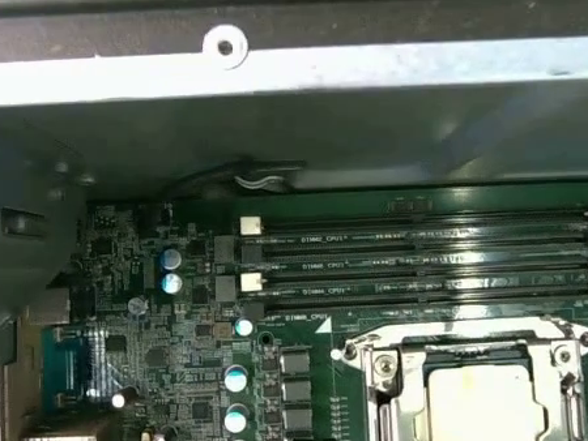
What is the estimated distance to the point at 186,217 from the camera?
201mm

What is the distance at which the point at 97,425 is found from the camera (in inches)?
6.85

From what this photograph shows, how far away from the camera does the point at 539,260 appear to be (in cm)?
20.5

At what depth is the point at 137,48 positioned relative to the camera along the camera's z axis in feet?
0.175

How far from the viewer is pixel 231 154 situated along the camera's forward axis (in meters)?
0.148

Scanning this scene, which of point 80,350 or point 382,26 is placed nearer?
point 382,26

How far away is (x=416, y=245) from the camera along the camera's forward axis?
20.3 cm

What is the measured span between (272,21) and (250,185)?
0.132 m

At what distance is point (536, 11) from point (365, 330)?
0.158 meters

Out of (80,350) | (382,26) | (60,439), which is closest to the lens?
(382,26)

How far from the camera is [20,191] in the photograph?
0.384ft

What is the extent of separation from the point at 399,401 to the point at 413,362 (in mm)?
15

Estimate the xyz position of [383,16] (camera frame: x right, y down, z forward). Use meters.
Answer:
(0.009, -0.022, 0.055)

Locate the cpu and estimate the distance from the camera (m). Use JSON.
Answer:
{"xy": [482, 425], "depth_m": 0.192}

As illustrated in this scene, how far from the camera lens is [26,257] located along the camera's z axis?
12.2 cm

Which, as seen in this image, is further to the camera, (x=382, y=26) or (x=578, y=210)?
(x=578, y=210)

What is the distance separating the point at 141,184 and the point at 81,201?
0.076 feet

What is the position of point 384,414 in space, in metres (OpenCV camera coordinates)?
(0.034, 0.073, 0.194)
